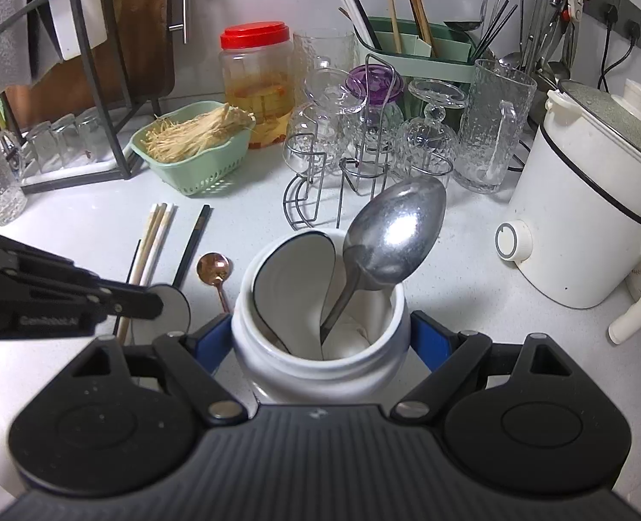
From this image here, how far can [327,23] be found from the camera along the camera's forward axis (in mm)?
365

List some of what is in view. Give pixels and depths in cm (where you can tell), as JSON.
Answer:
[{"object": "white jar", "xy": [321, 363]}, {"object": "white cooker", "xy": [590, 204], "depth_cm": 17.7}, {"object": "green utensil holder", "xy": [418, 49], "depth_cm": 32.5}, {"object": "white ceramic spoon", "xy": [293, 272], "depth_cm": 13.4}, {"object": "steel spoon", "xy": [394, 234], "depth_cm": 11.6}]

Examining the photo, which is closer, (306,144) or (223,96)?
(306,144)

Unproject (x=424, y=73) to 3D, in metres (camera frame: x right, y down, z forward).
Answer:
(0.126, -0.223, 0.318)

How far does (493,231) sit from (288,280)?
282 millimetres

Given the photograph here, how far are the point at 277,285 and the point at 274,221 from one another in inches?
8.01

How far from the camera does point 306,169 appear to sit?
37.4 cm

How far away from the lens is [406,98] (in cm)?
26.8

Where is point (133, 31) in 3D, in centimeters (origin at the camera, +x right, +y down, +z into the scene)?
(-26.5, -31.7, 29.9)

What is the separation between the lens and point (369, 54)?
1.012 ft

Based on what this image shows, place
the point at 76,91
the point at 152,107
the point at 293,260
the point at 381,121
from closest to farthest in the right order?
the point at 293,260, the point at 381,121, the point at 76,91, the point at 152,107

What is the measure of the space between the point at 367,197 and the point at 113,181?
1.159ft

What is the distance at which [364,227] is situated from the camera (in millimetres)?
124

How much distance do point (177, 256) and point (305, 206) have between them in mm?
144

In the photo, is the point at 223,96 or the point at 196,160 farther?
the point at 223,96

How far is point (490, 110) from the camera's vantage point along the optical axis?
277 millimetres

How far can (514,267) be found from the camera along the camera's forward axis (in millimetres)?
287

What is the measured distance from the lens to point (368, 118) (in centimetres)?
27.8
